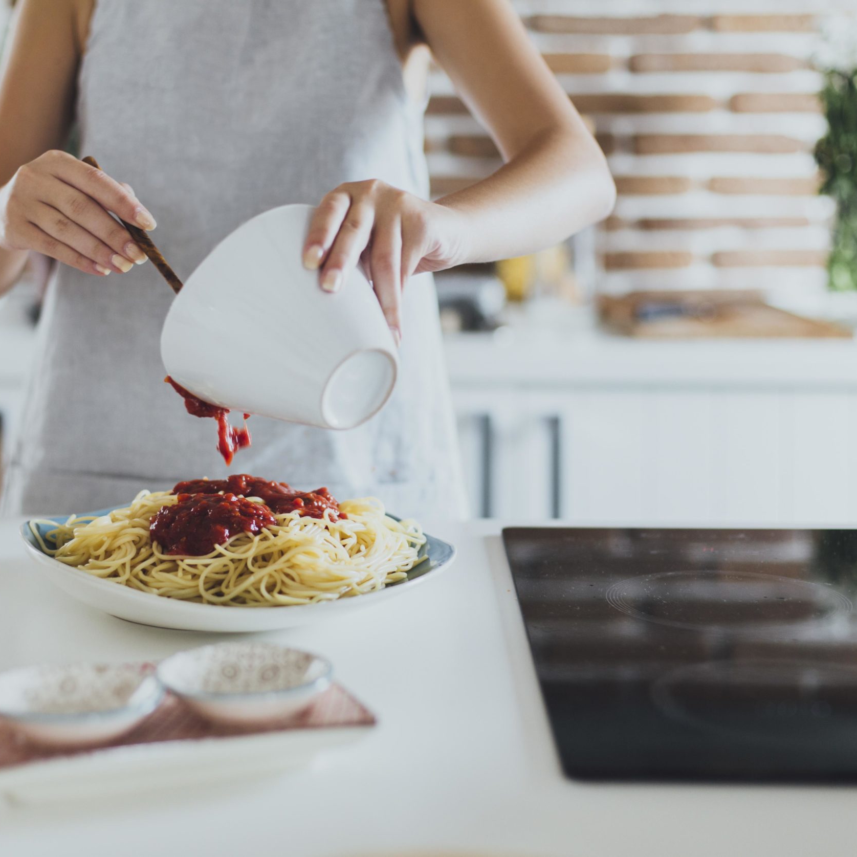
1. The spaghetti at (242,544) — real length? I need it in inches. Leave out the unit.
10.2
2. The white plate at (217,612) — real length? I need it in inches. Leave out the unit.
9.5
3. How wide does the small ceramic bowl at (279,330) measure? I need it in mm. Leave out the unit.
140
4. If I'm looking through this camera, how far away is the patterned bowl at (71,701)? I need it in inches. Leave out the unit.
37.3
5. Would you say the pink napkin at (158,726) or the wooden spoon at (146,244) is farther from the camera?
wooden spoon
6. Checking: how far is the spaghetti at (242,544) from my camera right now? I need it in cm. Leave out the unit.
121.7
